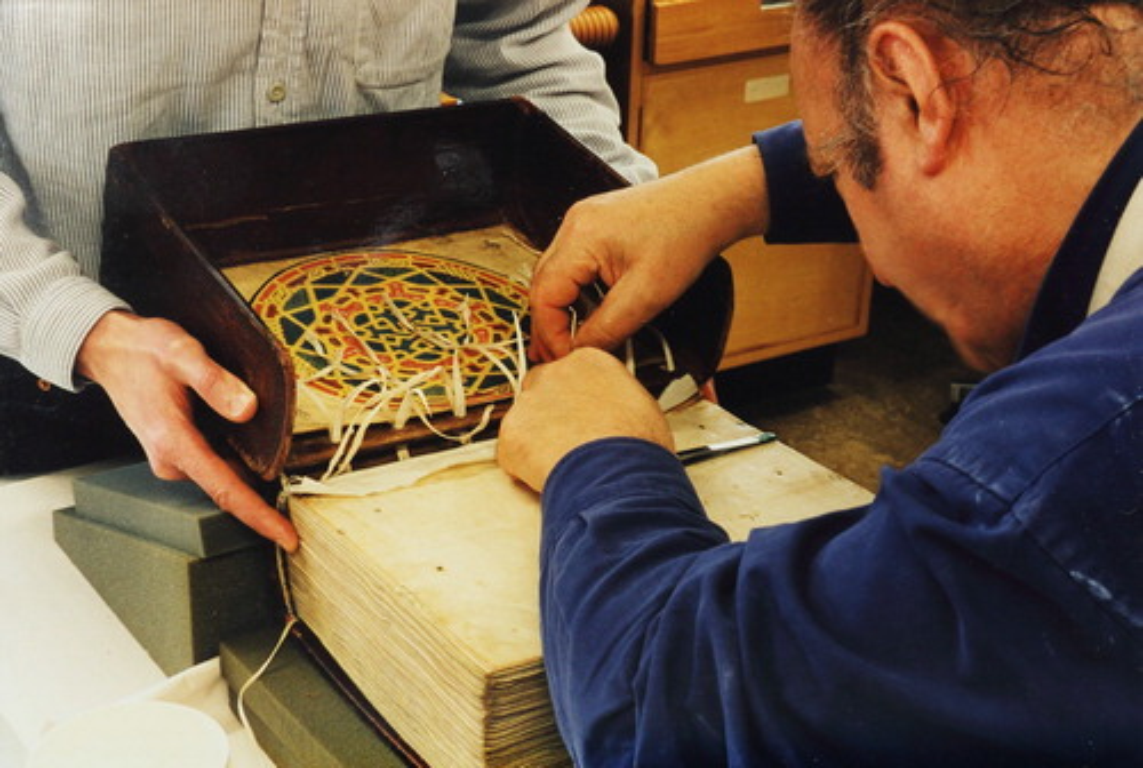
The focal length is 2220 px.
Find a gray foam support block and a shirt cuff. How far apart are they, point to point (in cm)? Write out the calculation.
Gray foam support block: pixel (172, 588), depth ≈ 127.6 cm
Shirt cuff: pixel (65, 328), depth ≈ 135.3 cm
Gap across the image ≈ 17.1 cm
Depth gap = 135.3 - 127.6 = 7.7 cm
Total distance = √(gap across the image² + depth gap²) = √(17.1² + 7.7²) = 18.8 cm
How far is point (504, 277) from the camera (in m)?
1.458
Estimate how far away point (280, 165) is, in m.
1.443
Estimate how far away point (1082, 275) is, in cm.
108.5
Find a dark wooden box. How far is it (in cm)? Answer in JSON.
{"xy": [332, 213], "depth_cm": 147.2}
